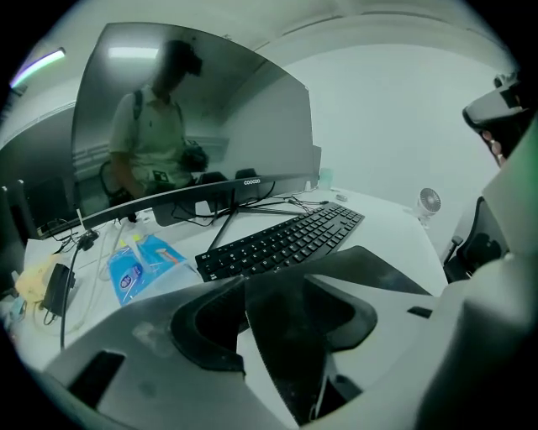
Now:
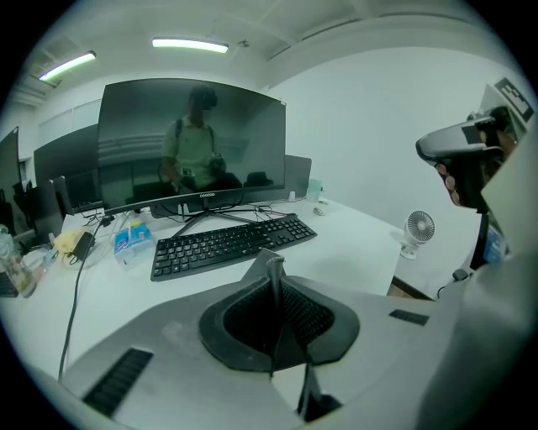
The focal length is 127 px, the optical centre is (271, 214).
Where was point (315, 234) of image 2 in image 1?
[363, 216]
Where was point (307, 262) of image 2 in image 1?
[378, 241]
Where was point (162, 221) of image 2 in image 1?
[176, 228]
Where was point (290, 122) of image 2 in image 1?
hidden
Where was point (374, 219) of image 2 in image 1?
[384, 201]
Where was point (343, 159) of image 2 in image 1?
[348, 148]
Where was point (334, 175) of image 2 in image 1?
[340, 163]
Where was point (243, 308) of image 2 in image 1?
on the gripper
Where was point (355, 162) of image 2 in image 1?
[360, 150]
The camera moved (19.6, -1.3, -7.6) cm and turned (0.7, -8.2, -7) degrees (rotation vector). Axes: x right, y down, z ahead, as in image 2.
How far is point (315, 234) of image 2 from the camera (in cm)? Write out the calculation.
Same point in image 1: (363, 216)
Lens distortion: too large to triangulate
Depth ≈ 37.9 cm
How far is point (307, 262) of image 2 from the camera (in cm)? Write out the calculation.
Same point in image 1: (378, 241)
Lens distortion: too large to triangulate
Depth ≈ 28.8 cm
